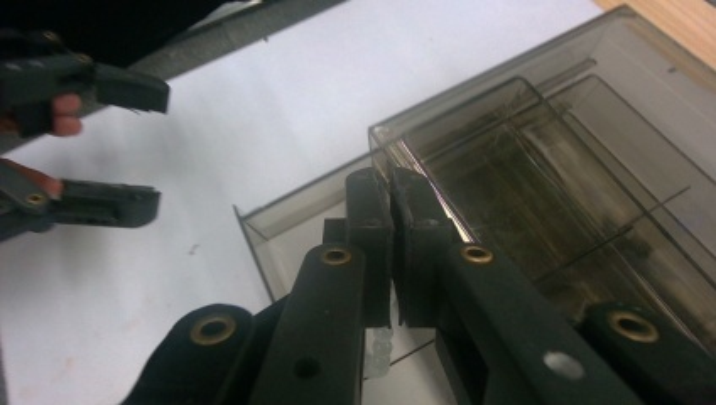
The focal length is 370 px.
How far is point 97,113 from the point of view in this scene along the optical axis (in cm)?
30.1

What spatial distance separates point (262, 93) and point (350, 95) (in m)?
0.07

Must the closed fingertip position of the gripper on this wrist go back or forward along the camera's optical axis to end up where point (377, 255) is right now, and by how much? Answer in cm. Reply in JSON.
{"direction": "back", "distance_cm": 2.9}

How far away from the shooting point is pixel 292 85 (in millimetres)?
300

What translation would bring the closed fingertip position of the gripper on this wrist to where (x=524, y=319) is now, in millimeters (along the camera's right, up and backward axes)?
(17, -12, 56)

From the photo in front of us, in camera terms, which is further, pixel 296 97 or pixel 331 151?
pixel 296 97

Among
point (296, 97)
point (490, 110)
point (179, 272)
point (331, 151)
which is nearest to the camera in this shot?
point (490, 110)

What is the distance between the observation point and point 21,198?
154 millimetres

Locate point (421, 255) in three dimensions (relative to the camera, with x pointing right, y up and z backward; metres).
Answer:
(0.014, -0.012, -0.080)

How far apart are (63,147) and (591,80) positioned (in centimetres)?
37.5

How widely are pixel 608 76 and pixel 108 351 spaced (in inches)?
12.91

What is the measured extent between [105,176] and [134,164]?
0.02 metres

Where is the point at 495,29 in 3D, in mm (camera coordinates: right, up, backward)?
(115, 144, -305)

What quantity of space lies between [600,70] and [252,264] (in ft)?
0.76

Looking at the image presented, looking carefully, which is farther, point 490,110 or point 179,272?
point 179,272

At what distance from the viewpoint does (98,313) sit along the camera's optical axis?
23.4cm

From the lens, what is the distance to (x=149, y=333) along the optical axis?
22.6 centimetres

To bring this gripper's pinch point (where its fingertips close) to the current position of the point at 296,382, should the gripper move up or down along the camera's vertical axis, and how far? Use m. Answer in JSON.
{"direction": "down", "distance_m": 0.017}

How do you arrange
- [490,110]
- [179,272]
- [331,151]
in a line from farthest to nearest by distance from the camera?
[331,151] → [179,272] → [490,110]

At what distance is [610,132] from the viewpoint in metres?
0.21

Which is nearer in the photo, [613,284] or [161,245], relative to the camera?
[613,284]

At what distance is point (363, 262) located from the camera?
0.07m

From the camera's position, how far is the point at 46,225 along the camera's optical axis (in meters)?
0.16

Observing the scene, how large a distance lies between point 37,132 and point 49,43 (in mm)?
52

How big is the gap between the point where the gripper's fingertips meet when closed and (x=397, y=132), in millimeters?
52

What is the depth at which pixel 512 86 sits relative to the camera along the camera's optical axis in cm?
16.2

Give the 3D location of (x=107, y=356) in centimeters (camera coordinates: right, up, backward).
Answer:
(-15.3, -9.5, -22.3)
